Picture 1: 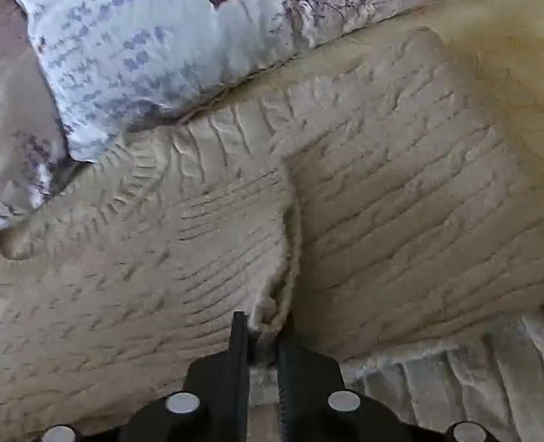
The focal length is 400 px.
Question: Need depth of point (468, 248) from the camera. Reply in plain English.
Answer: Roughly 11.0 cm.

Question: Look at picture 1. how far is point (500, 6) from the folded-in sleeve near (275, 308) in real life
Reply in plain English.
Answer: roughly 22.3 cm

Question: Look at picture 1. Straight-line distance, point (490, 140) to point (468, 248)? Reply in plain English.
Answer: They're about 4.3 cm apart.

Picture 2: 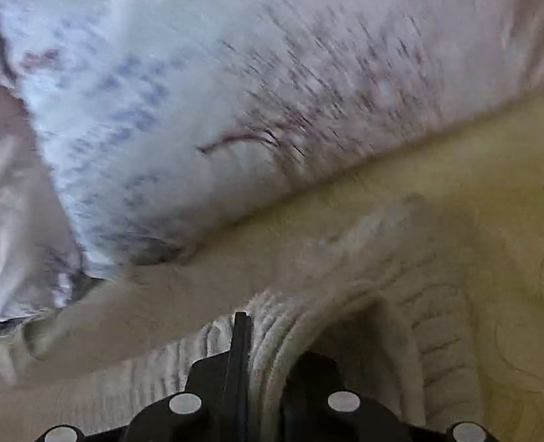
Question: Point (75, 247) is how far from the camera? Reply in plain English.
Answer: Around 31.5 cm.

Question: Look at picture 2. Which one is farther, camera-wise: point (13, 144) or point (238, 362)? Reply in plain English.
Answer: Point (13, 144) is more distant.

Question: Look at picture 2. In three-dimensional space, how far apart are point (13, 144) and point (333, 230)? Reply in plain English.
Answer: Somewhere around 27.5 cm.

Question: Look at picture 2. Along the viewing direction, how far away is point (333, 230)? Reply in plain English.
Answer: Its depth is about 21.7 cm.

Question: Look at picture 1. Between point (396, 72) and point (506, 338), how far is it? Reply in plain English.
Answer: 11.8 cm

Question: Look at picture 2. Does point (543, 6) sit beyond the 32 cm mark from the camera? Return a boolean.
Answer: false

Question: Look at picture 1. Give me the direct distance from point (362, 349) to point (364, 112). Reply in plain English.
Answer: Roughly 9.9 cm.

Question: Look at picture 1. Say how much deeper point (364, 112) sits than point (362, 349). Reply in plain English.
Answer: About 5.3 cm.

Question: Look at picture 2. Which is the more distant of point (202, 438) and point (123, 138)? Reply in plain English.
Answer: Point (123, 138) is the farther one.

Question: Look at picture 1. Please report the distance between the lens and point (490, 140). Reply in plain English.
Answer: Roughly 12.4 cm.

